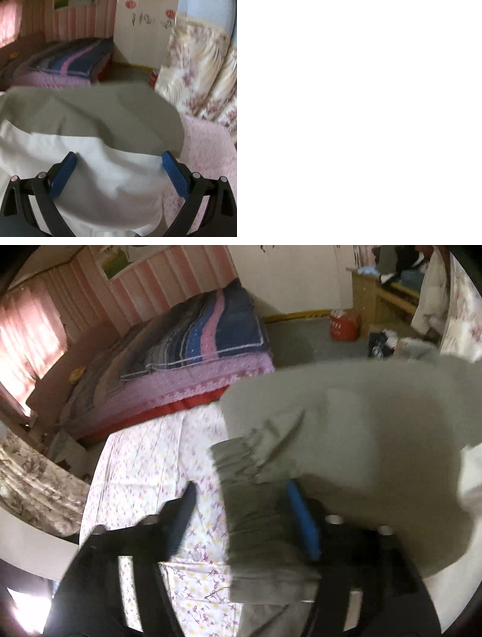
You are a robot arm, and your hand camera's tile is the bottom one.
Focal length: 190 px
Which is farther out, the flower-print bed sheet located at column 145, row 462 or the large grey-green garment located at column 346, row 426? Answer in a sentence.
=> That would be the flower-print bed sheet.
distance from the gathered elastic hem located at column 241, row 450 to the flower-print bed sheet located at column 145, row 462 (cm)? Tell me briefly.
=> Straight line: 15.4 centimeters.
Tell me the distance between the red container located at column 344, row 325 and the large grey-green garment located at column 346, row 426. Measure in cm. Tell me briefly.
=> About 176.4 centimeters.
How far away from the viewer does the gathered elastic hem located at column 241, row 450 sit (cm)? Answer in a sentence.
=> I'd estimate 12.1 centimeters.
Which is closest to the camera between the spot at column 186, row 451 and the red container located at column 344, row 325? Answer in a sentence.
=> The nearer one is the spot at column 186, row 451.
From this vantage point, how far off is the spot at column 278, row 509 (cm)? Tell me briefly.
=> Roughly 10.2 centimeters.
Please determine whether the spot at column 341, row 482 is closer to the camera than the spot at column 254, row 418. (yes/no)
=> Yes.
